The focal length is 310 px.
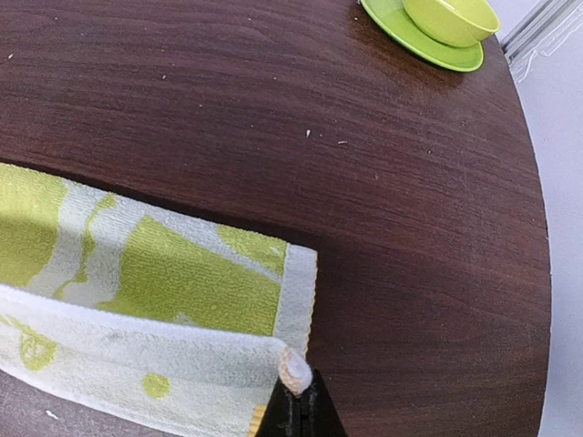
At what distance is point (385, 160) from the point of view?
203mm

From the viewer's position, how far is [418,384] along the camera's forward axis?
162 mm

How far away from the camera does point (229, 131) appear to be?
0.182 m

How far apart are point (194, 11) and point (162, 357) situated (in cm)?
25.1

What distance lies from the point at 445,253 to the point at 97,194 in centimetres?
21.5

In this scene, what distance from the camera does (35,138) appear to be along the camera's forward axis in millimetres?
149

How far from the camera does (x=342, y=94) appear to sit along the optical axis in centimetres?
21.2

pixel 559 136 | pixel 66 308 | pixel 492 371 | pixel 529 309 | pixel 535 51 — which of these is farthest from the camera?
pixel 535 51

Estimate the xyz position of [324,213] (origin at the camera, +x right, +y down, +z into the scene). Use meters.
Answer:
(0.017, -0.002, 0.180)

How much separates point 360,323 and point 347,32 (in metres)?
0.235

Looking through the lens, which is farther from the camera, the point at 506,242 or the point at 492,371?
the point at 506,242

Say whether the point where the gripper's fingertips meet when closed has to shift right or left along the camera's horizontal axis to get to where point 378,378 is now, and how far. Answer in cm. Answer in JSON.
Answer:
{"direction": "right", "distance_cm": 4.6}

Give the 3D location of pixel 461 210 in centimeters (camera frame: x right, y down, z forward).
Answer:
(12.3, -0.4, 20.7)

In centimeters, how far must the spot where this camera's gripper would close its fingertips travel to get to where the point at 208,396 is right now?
6.1

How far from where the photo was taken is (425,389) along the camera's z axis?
162 millimetres

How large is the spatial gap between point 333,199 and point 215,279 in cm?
8.4

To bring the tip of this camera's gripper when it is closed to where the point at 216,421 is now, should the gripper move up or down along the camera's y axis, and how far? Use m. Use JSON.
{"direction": "down", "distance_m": 0.044}

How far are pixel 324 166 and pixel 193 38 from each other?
0.463ft

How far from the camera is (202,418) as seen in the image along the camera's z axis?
12.1 cm

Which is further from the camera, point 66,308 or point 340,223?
point 340,223

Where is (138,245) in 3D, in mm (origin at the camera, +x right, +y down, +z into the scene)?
(-76, 14, 135)

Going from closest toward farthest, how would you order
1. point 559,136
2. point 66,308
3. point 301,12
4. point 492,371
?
point 66,308 < point 492,371 < point 301,12 < point 559,136

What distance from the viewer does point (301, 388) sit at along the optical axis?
0.249 ft

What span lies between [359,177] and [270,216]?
0.064 m

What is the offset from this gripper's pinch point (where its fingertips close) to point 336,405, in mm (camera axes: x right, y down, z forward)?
(21, 50, 56)

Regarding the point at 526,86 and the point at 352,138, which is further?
the point at 526,86

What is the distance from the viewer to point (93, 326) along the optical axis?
0.115 metres
